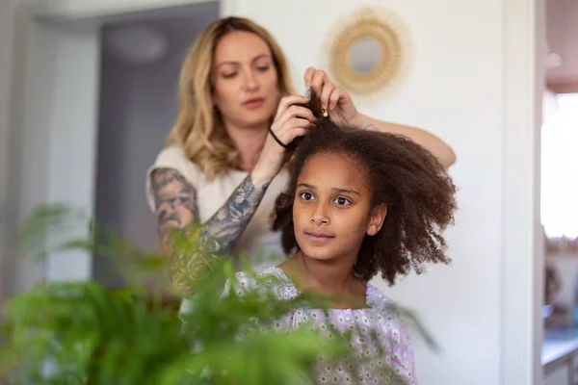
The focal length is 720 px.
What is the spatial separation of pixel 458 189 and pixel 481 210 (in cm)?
8

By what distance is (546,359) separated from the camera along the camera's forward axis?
1.69m

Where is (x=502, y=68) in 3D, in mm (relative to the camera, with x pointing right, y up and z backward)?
(466, 270, -1569)

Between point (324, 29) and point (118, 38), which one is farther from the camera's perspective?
point (118, 38)

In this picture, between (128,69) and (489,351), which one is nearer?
(489,351)

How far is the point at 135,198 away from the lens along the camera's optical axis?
3.04 metres

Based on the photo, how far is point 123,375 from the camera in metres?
0.54

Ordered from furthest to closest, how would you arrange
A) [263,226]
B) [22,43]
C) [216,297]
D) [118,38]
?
1. [118,38]
2. [22,43]
3. [263,226]
4. [216,297]

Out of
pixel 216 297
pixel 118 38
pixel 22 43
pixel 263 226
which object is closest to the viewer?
pixel 216 297

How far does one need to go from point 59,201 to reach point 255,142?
1113 millimetres

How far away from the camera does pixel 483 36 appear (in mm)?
1600

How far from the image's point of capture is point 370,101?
5.47 feet

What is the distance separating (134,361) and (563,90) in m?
1.36

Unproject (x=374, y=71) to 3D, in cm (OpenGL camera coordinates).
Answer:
(20, 28, -168)

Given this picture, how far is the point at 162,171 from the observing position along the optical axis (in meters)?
1.58

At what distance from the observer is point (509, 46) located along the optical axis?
157 cm

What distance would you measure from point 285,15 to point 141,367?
4.61 ft

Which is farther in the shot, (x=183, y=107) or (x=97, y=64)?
(x=97, y=64)

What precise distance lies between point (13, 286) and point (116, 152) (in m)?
0.88

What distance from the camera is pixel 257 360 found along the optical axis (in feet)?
1.63

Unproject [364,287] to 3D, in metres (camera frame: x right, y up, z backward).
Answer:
(0.14, -0.17, -1.32)

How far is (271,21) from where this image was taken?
1.84m

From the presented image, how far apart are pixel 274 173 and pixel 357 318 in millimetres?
347
